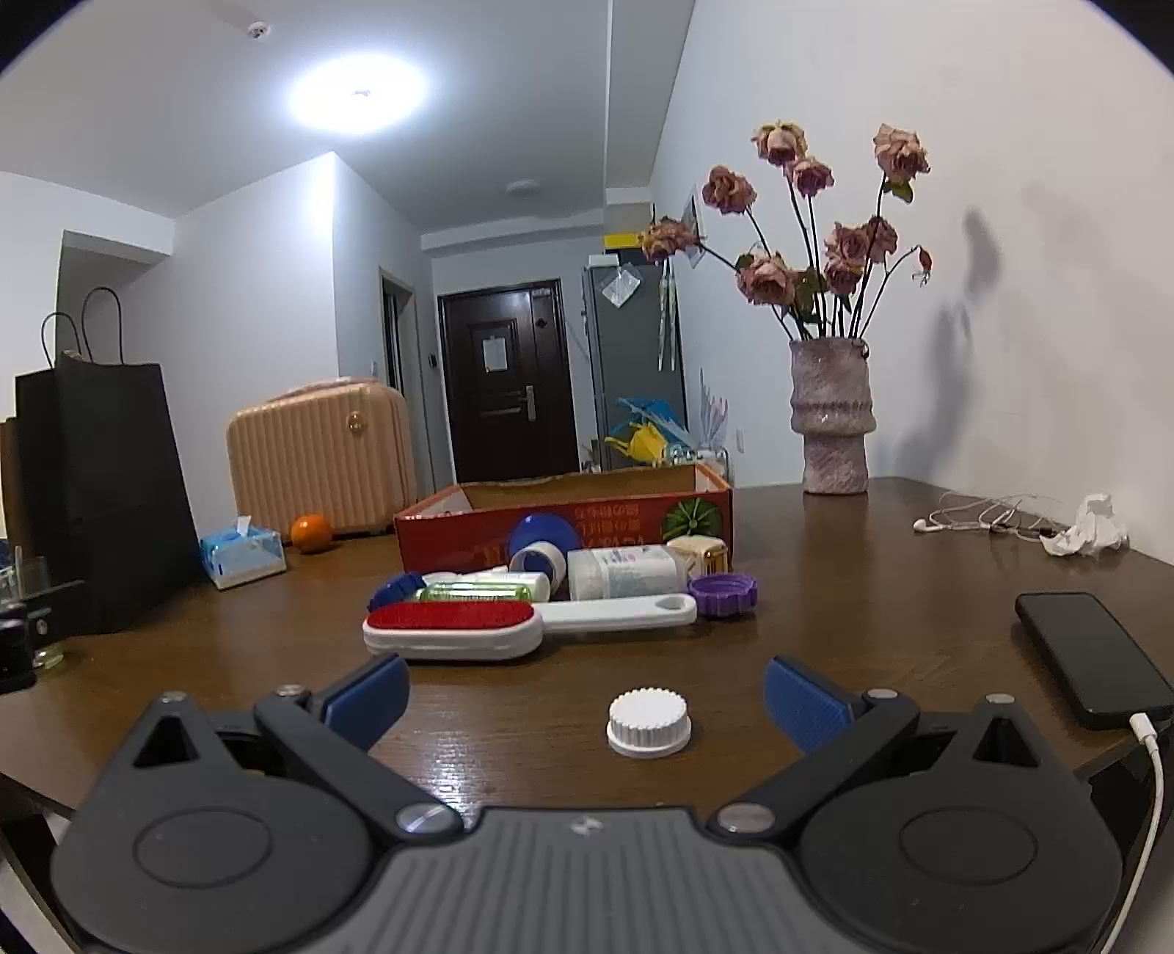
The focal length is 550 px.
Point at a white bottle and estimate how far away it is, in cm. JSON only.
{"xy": [624, 573], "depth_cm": 39.0}
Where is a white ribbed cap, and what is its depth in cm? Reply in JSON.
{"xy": [648, 721], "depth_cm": 23.9}
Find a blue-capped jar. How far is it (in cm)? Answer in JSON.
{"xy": [540, 540], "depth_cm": 48.5}
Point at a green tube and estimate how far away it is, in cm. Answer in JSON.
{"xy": [478, 589], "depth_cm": 41.6}
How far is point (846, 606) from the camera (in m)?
0.372
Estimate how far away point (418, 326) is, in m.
4.312
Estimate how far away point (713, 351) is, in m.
2.398
